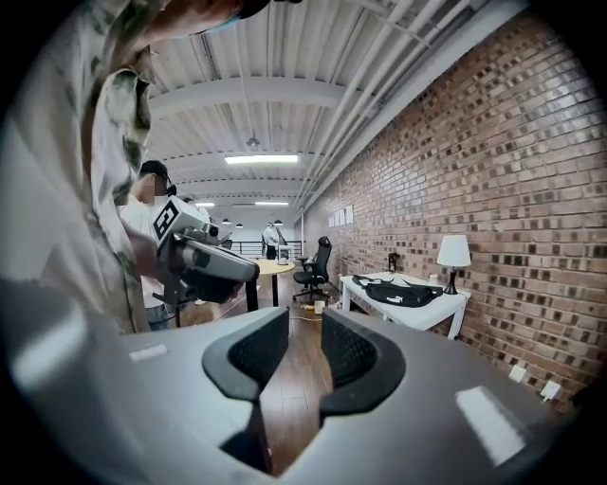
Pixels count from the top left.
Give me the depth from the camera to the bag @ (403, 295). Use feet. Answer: 2.2 feet or so.
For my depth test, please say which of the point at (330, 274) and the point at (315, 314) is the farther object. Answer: The point at (330, 274).
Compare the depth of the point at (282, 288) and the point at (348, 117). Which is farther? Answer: Looks like the point at (282, 288).
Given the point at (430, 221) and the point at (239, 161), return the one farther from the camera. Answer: The farther one is the point at (239, 161).
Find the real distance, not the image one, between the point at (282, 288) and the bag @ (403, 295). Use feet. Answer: About 8.9 feet, straight-line.
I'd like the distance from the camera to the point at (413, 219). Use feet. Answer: It's roughly 3.6 feet from the lens.
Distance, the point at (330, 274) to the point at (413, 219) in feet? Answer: I get 8.3 feet.
